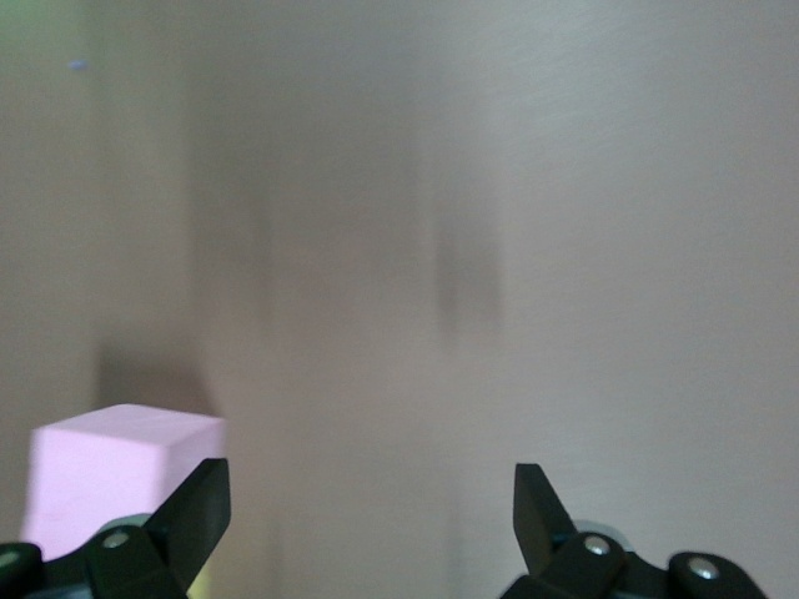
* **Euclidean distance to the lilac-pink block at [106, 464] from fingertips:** 0.135 metres
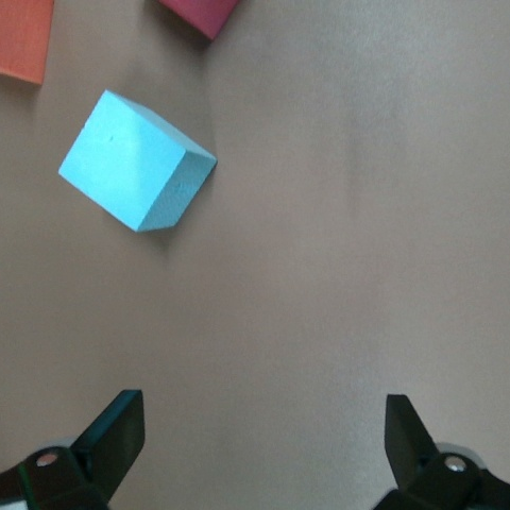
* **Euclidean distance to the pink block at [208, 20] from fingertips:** 0.241 metres
